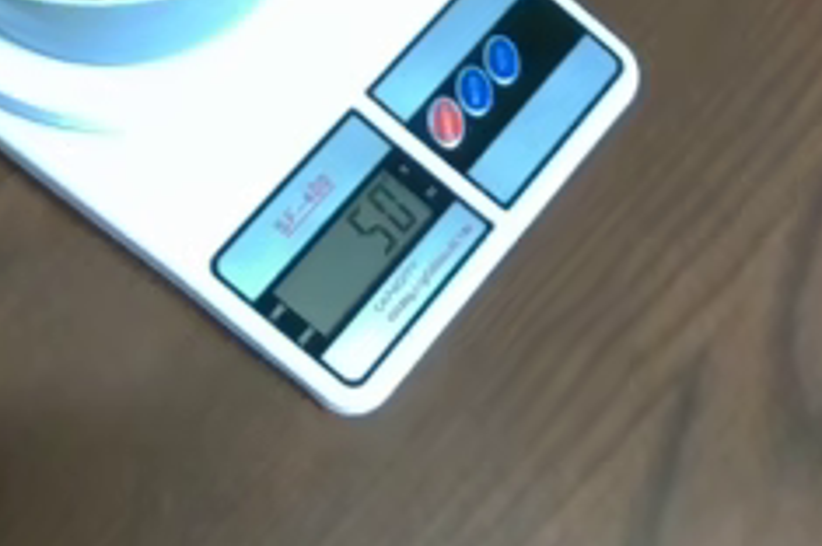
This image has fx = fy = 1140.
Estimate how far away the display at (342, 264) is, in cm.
34.6
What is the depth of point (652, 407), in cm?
34.9
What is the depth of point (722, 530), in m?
0.341
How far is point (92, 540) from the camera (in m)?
0.318
